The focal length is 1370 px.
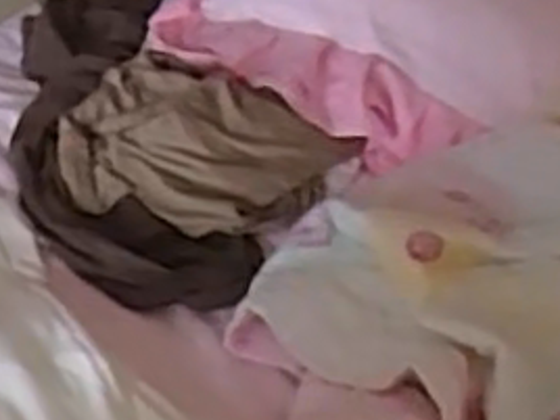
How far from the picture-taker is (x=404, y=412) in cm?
96.7

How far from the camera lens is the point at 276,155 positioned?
116.9 cm

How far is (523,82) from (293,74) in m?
0.200

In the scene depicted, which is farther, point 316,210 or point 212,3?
point 212,3

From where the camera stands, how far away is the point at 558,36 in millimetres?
1187

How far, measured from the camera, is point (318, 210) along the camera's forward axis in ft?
3.648

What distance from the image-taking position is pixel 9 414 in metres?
0.967

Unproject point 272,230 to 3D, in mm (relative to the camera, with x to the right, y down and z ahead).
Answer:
(-6, 17, 1142)

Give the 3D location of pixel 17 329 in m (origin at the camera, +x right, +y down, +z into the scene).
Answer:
(-0.197, 0.090, 1.016)

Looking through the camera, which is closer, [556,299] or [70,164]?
[556,299]

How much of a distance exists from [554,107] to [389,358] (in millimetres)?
271

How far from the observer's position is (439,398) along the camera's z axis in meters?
0.951

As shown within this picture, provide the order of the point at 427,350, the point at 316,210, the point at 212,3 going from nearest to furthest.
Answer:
the point at 427,350
the point at 316,210
the point at 212,3

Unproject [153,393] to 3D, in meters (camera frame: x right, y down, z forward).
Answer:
(-0.095, 0.138, 1.025)

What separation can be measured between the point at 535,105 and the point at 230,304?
30.2 cm

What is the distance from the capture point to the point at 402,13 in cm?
123.9

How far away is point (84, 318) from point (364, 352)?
8.79 inches

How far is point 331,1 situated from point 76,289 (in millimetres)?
365

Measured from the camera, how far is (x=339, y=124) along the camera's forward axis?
1.214 metres

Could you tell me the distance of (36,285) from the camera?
1065mm

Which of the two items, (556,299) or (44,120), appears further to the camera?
(44,120)

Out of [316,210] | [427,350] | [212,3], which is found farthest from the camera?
[212,3]

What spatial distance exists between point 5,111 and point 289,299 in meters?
0.335
